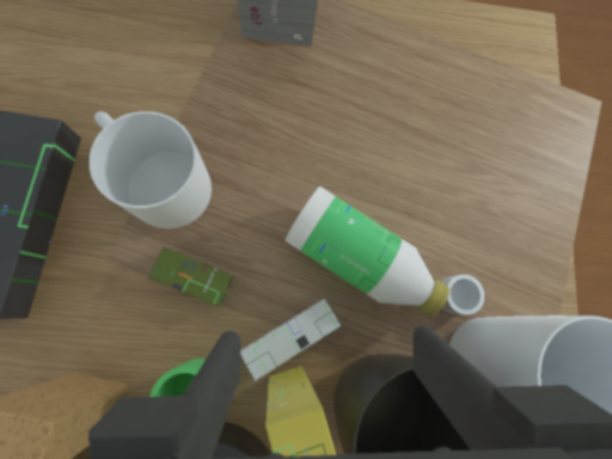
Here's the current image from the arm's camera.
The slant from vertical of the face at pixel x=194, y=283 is 90°.
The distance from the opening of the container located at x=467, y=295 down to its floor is 2cm.
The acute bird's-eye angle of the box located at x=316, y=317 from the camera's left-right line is 31°.
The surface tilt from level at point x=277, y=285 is 0°.
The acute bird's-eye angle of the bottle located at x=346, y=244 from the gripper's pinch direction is 34°.
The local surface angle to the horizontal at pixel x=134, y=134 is 90°.
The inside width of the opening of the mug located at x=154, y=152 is 7cm.
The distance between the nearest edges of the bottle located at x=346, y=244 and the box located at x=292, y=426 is 8cm.
